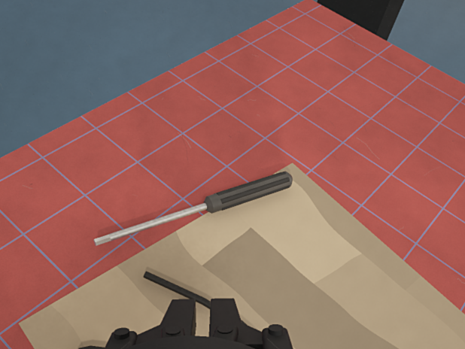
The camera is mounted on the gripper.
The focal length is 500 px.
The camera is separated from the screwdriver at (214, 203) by 34.8 centimeters.
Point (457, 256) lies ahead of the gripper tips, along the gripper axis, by 17.9 centimeters.
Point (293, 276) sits 16.5 centimeters from the gripper's fingertips.
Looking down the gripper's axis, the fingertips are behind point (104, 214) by 17.1 centimeters.
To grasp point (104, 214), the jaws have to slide left.
